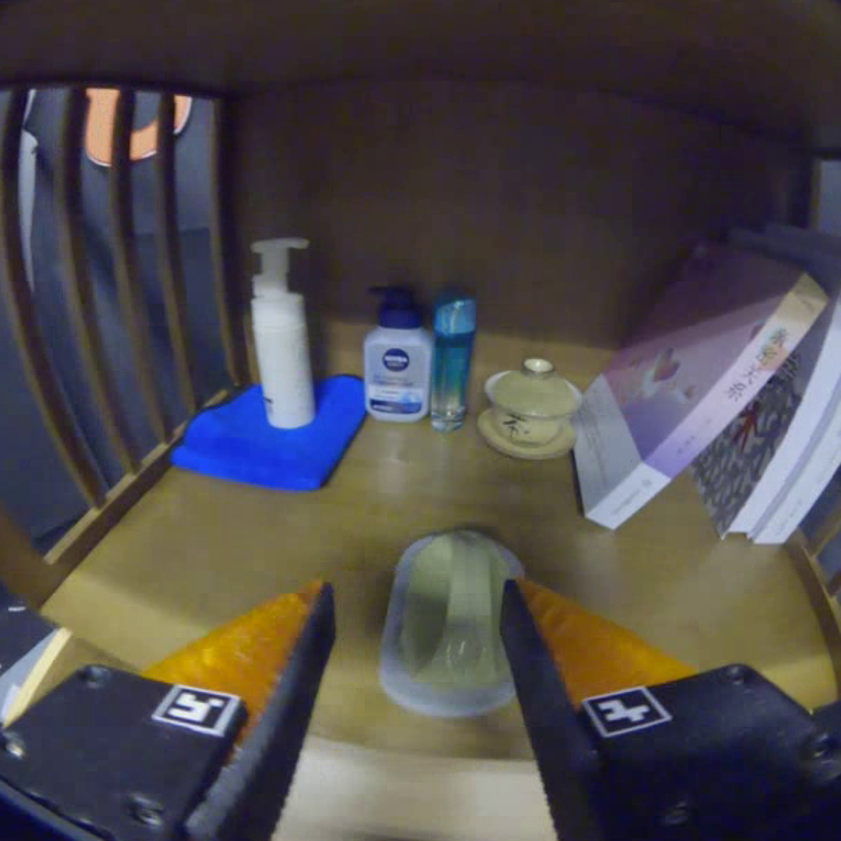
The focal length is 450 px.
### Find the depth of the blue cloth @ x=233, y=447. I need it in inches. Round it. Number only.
13

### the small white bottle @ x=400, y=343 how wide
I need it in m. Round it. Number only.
0.06

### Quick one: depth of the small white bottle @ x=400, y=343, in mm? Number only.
374

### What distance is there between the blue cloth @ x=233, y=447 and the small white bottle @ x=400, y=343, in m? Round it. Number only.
0.17

